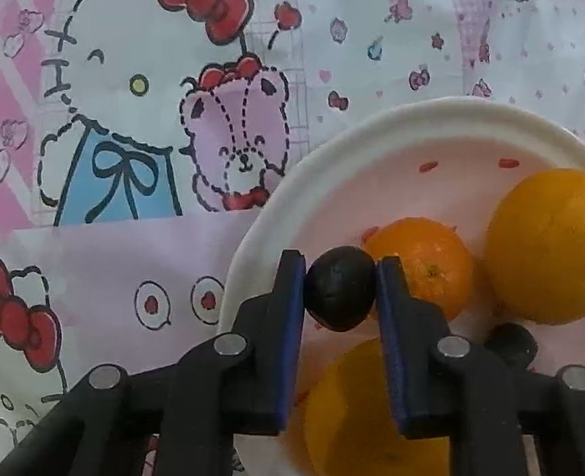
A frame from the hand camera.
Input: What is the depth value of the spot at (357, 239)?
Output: 16.1 centimeters.
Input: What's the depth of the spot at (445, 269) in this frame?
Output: 13.4 centimeters.
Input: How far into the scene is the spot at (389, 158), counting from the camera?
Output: 15.3 centimeters.
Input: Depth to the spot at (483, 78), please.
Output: 16.4 centimeters.
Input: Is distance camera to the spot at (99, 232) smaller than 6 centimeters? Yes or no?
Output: No.
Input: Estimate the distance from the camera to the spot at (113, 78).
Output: 15.3 centimeters.
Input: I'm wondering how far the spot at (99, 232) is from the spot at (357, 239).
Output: 10.0 centimeters.
